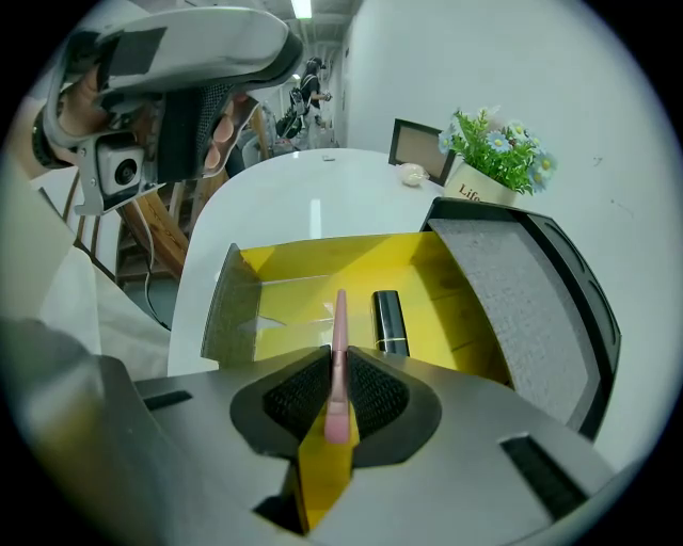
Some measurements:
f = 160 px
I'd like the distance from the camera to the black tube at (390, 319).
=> 4.2in
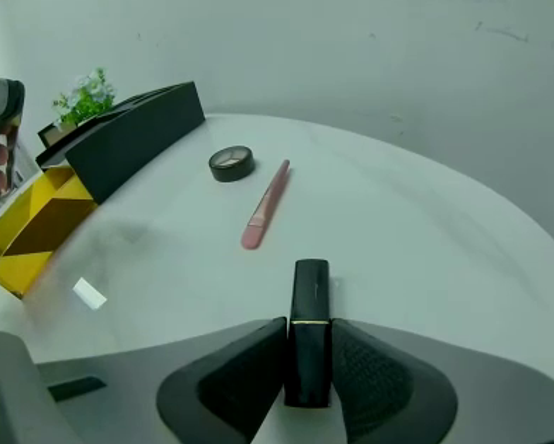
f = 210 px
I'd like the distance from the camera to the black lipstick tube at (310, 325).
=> 4.2in
